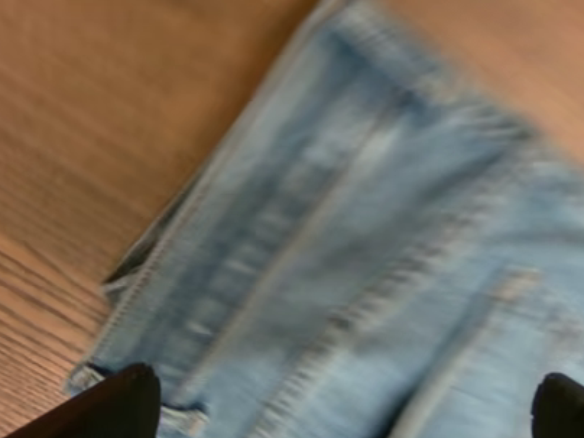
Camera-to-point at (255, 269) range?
about 8.2 inches
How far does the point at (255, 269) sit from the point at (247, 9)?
about 4.2 inches
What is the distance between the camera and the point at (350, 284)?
about 8.1 inches
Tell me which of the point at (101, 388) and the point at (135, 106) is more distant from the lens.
the point at (135, 106)
